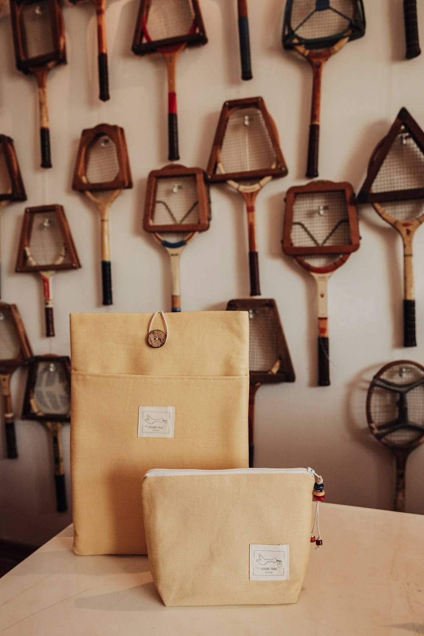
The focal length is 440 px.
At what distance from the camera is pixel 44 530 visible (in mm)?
2141

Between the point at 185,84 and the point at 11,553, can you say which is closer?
the point at 185,84

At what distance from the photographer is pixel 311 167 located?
1.63 m

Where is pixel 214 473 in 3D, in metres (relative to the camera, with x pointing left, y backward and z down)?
(-0.01, -0.83, 0.29)

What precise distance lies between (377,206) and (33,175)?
153cm

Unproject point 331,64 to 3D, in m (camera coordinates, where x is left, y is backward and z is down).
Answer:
(-0.44, -1.64, -0.93)

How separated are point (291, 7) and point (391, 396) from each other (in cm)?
146

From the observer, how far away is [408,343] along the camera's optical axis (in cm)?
155

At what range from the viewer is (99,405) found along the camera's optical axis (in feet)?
3.21

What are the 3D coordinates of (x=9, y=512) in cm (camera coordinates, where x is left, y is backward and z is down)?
(101, -221, 97)

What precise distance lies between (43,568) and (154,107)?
1697 mm

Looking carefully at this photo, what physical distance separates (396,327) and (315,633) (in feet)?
3.69

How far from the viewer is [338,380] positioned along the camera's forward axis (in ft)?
5.53

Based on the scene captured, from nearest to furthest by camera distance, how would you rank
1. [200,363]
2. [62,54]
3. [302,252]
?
[200,363]
[302,252]
[62,54]

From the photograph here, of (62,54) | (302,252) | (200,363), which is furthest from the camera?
(62,54)

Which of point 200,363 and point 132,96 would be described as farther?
point 132,96

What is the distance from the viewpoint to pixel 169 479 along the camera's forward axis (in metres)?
0.82

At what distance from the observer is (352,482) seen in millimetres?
1676

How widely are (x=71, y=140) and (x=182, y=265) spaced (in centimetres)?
79

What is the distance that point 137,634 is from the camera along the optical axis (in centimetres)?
73

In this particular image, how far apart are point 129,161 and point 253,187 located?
0.58 metres

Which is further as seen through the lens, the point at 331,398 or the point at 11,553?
the point at 11,553

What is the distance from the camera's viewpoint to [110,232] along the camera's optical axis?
195cm
